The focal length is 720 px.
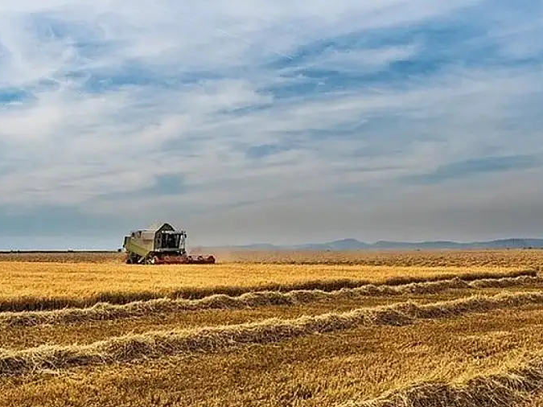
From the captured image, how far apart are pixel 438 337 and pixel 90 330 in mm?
6449

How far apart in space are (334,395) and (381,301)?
40.3 ft

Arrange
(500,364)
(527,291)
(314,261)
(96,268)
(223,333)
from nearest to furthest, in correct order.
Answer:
(500,364)
(223,333)
(527,291)
(96,268)
(314,261)

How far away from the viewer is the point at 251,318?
15.2 meters

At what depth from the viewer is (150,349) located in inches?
421

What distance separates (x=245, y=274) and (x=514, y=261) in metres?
34.4

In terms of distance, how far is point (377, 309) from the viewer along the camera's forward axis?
50.6ft

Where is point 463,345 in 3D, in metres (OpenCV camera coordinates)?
(3.08, 2.28, 11.47)

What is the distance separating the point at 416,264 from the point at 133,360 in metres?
44.2

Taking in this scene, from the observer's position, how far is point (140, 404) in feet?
24.5

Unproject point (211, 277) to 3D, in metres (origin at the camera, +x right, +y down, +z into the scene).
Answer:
(-1.98, 2.49, 24.21)

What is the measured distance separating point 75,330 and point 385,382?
7.37 meters

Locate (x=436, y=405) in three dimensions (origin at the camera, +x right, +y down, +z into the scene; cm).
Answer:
(168, 206, 728)

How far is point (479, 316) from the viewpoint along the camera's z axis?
16.0 m

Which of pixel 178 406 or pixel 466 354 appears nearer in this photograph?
pixel 178 406

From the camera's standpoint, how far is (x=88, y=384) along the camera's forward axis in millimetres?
8512

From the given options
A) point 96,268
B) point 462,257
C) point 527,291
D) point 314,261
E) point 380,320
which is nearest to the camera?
point 380,320

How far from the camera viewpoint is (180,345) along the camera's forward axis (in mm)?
11059

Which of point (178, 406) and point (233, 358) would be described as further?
point (233, 358)

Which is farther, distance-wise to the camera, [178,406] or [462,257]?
[462,257]

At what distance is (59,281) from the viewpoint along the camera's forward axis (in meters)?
22.7

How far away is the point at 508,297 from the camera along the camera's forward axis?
1954 cm

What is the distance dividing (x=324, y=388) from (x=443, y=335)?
17.7ft
